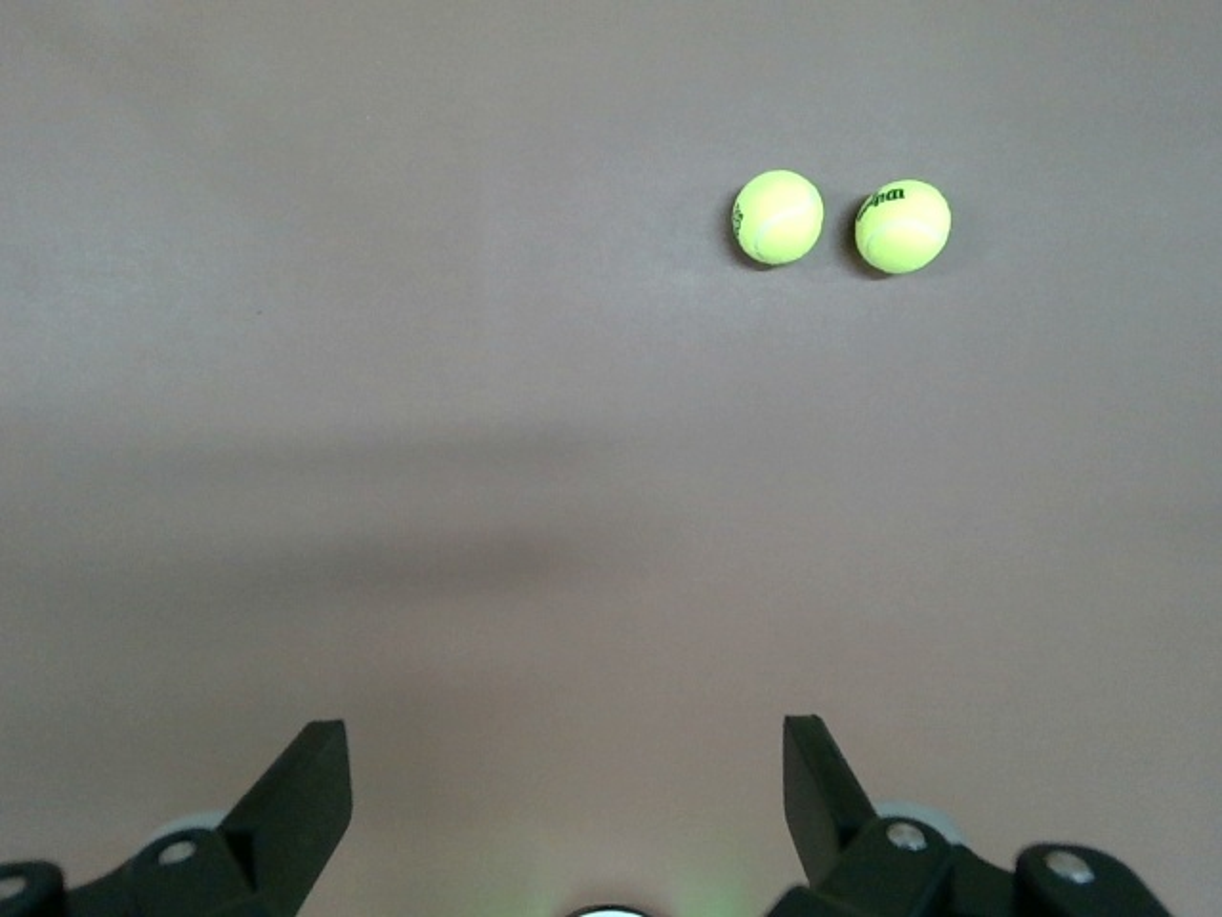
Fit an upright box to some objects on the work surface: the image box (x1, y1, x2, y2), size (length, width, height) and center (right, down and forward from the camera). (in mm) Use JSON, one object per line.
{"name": "yellow tennis ball", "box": [855, 180, 951, 275], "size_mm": [65, 60, 61], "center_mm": [216, -173, 563]}

